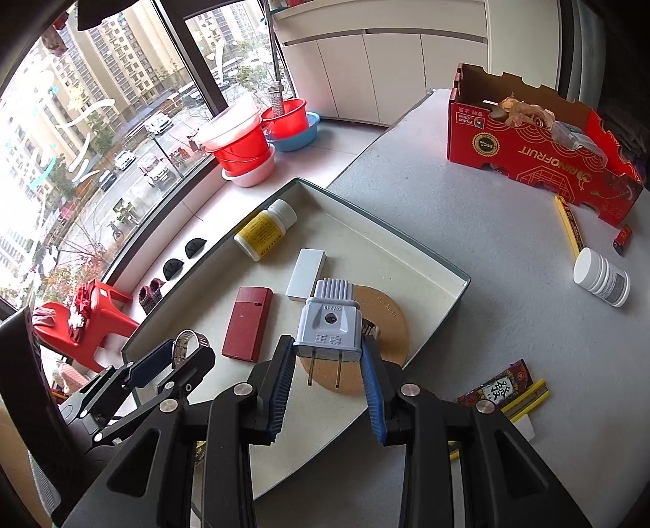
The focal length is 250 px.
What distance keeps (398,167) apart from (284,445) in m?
0.324

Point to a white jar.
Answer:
(601, 276)

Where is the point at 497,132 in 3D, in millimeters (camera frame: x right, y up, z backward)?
(195, 154, -207)

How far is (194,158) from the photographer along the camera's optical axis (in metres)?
1.267

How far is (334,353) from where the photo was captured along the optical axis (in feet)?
0.360

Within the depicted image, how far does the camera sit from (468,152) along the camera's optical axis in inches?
9.98

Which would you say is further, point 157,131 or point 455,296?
point 157,131

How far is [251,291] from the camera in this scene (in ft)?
0.734

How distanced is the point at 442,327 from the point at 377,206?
0.147 m

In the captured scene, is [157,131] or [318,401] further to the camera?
[157,131]

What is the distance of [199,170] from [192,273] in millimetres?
1295

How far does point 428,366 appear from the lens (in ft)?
0.553

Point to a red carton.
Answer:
[540,154]

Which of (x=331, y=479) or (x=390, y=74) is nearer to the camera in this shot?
(x=331, y=479)

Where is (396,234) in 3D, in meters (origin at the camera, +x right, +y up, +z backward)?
(0.058, 0.024, -0.199)

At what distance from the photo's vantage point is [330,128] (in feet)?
4.746

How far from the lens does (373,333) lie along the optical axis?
6.25 inches

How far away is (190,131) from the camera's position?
3.816 ft

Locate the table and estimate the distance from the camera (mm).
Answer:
(467, 211), 235 mm

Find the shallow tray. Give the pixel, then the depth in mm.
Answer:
(457, 276), 168 mm

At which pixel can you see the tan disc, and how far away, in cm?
(390, 321), 17.5 cm

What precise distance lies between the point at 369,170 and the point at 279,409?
293 mm
